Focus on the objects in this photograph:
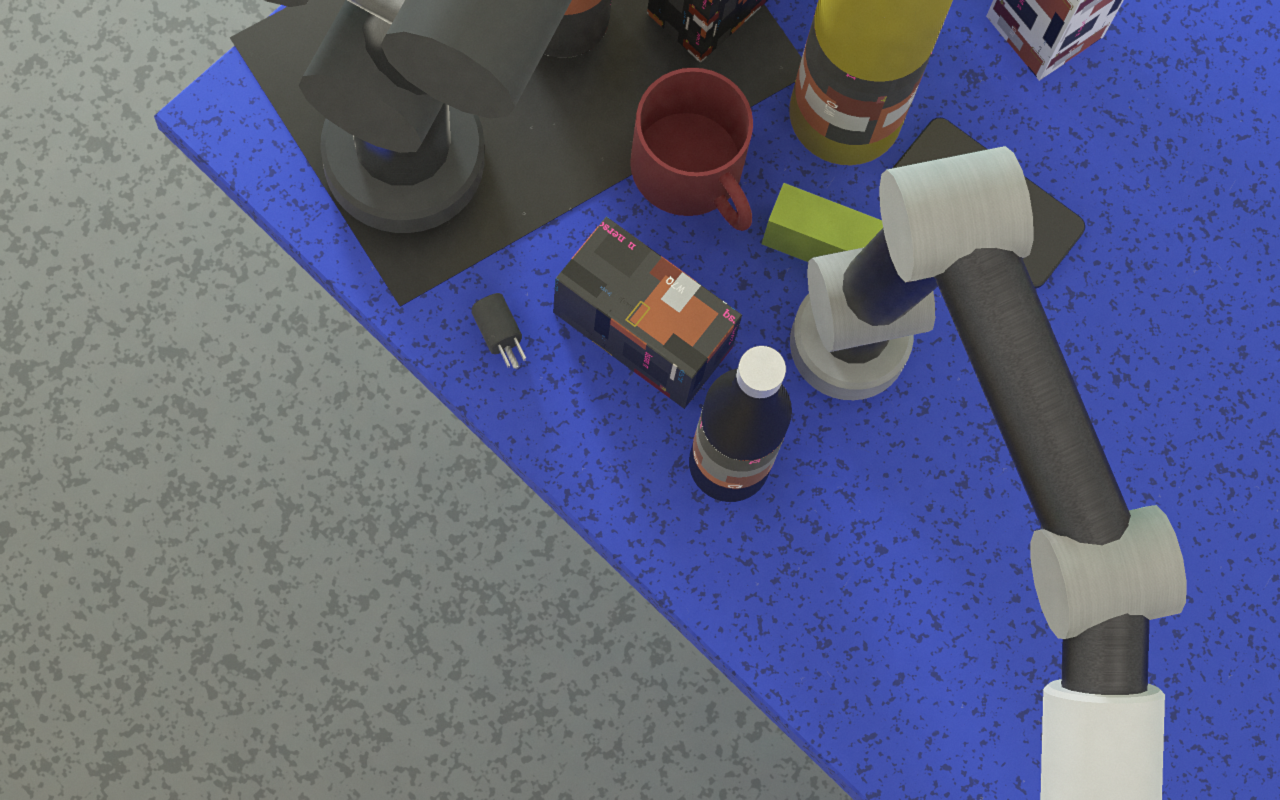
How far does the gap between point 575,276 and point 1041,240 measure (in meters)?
0.366

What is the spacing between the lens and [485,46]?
57.62 inches

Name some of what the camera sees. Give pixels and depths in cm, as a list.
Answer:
- bottle [741,427]: 161.1 cm
- charger [498,327]: 175.9 cm

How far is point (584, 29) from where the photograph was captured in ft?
5.946

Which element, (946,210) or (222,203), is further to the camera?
(222,203)

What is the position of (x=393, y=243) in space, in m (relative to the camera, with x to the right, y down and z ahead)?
(-0.184, -0.117, 1.805)

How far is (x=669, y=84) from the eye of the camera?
5.853 ft

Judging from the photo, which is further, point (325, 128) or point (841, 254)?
point (325, 128)

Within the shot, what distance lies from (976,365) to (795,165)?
45.0cm

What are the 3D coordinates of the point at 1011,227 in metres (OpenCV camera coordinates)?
(0.216, -0.100, 1.402)

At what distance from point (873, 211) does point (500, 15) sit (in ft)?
1.508

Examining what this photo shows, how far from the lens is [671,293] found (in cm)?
172.6

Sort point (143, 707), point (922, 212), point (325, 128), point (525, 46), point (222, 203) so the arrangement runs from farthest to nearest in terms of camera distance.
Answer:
point (222, 203) → point (143, 707) → point (325, 128) → point (525, 46) → point (922, 212)

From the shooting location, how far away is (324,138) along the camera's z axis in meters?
1.790

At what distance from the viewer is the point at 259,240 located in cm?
251.2

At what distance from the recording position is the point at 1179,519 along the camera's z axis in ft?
5.838

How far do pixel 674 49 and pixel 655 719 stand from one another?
0.789 metres

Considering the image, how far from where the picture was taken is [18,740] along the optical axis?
2351 mm
